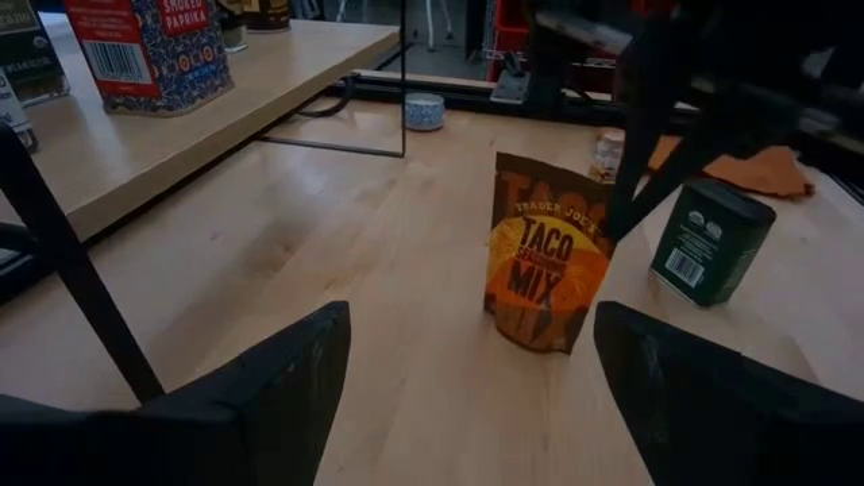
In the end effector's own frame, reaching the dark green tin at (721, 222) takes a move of 7.6 inches to the right, 1.3 inches down and 7.9 inches forward.
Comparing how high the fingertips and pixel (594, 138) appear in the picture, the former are lower.
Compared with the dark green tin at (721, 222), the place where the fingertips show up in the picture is lower.
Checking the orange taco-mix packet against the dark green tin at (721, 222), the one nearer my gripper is the orange taco-mix packet.
